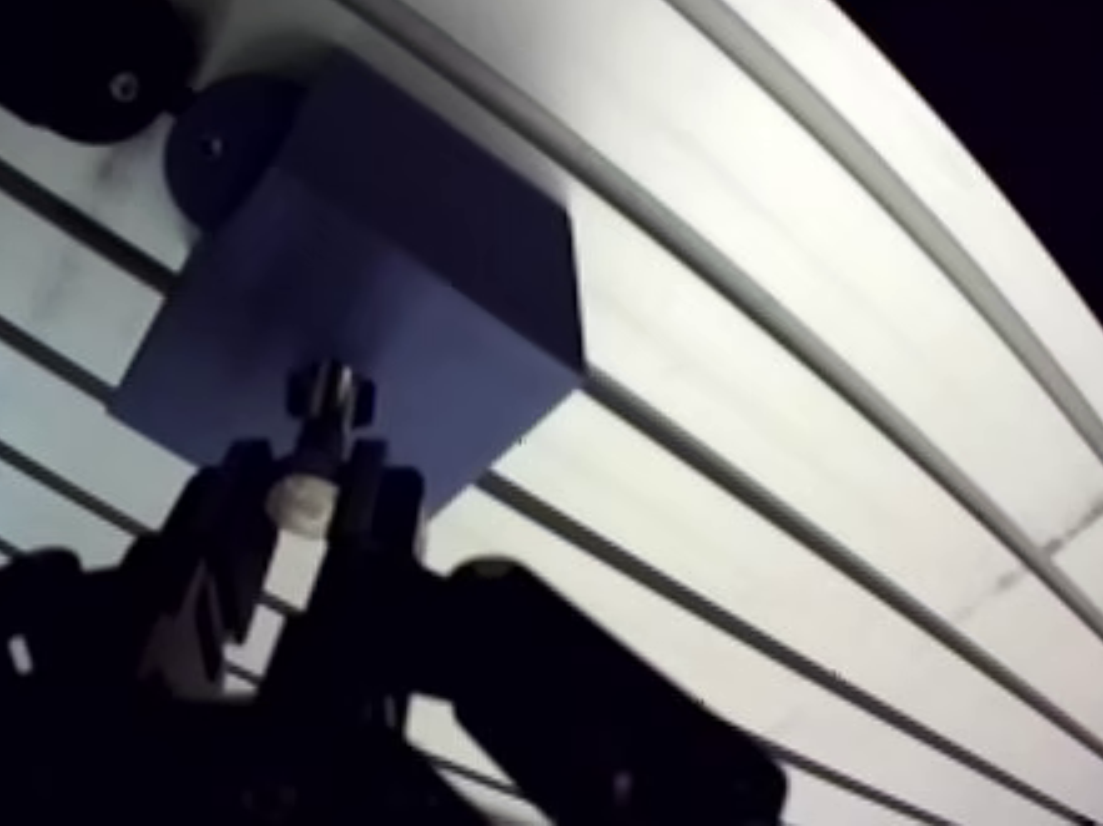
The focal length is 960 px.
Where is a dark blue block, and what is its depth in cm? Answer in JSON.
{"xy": [383, 263], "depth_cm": 17.5}
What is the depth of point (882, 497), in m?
0.305
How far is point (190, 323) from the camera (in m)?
0.180
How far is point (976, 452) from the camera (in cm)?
29.3
